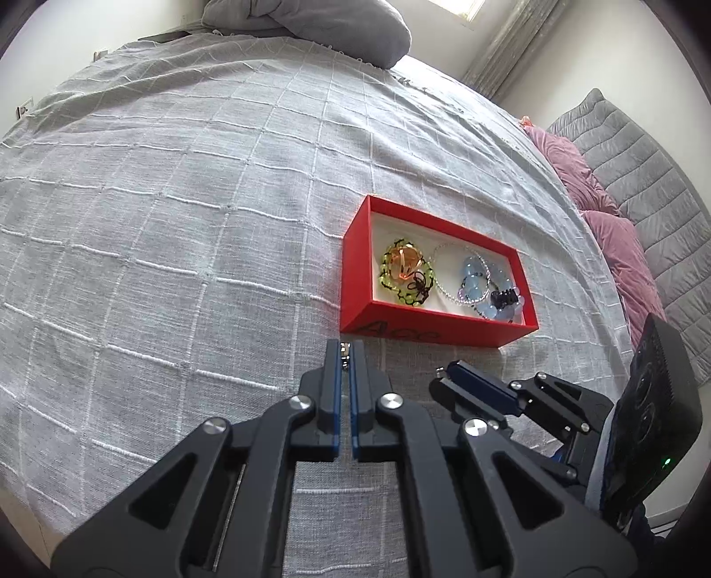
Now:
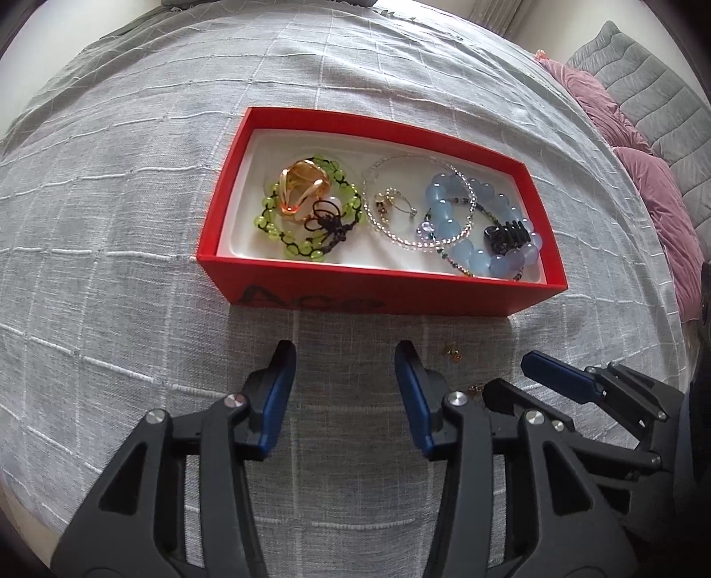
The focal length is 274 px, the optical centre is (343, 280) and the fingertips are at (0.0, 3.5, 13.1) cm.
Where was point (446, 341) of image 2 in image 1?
[466, 361]
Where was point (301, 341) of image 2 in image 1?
[387, 358]
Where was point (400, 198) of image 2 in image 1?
[449, 272]
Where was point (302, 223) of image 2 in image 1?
[407, 285]
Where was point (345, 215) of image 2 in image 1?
[426, 281]
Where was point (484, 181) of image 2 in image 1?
[492, 262]
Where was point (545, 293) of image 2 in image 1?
[522, 332]
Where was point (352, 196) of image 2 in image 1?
[428, 269]
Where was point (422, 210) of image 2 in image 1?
[460, 279]
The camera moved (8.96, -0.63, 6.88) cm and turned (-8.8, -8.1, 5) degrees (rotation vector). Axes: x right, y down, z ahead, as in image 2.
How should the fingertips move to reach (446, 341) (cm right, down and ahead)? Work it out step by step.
Same point in image 1: (466, 361)
Lens distortion: too large to triangulate
Depth by eye ≈ 15.0 cm
Right of the camera ≈ 6.0 cm
Down from the camera ≈ 3.6 cm
Offset = (right, down, depth) - fingertips = (6.0, 3.6, 15.0) - (0.0, 3.5, 13.1) = (6.0, 0.1, 1.9) cm
Between the fingers? no
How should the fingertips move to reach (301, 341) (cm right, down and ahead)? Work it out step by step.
Same point in image 1: (387, 358)
Lens distortion: small
With the camera's turn undone = (387, 358) rotated by (8.8, 8.1, -5) degrees = (431, 310)
Disparity in x = 431 - 301 = 130 px
Pixels from centre = 431 - 343 = 88 px
Depth = (focal length · move right - pixels from centre · move ahead) / disparity = (274 · 8.96 - 88 · 6.88) / 130 = (2455.04 - 605.44) / 130 = 1849.6 / 130 = 14.2 cm
Right of the camera = (x - centre x) · depth / focal length = (301 - 343) · 14.2 / 274 = -2.2 cm
Down from the camera = (y - centre y) · depth / focal length = (341 - 280) · 14.2 / 274 = 3.2 cm
Offset = (right, down, depth) - fingertips = (-2.2, 3.2, 14.2) - (0.0, 3.5, 13.1) = (-2.2, -0.3, 1.1) cm
Between the fingers? maybe
